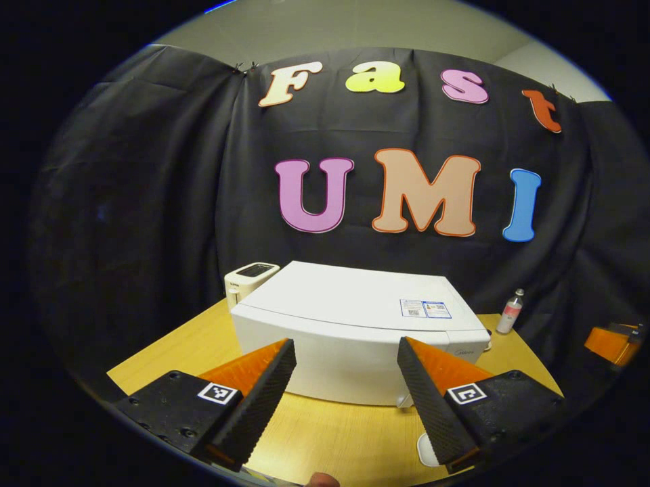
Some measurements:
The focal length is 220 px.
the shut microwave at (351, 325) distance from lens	27.7 centimeters
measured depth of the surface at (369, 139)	63.5 centimeters
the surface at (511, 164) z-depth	48.0 centimeters
